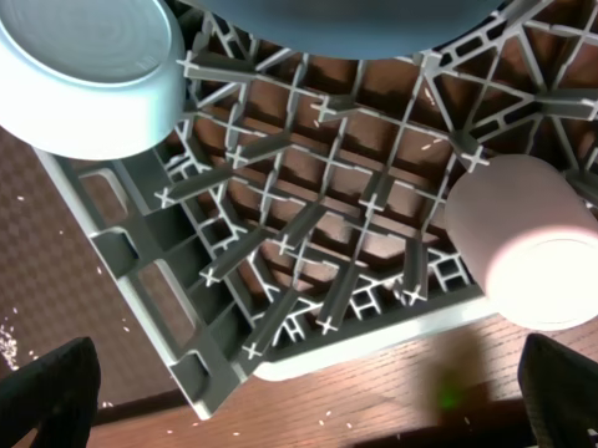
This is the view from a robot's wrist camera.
Where along the depth axis is the spot at (435, 106), counting from the camera? Roughly is fine. Write numbers in words. twenty-six centimetres
camera to the spot at (234, 385) distance pls
Roughly is fine. Write numbers in words. thirty centimetres
The spot at (234, 385) from the spot at (435, 106), distance? Roughly is fine. Write numbers in words. twenty-four centimetres
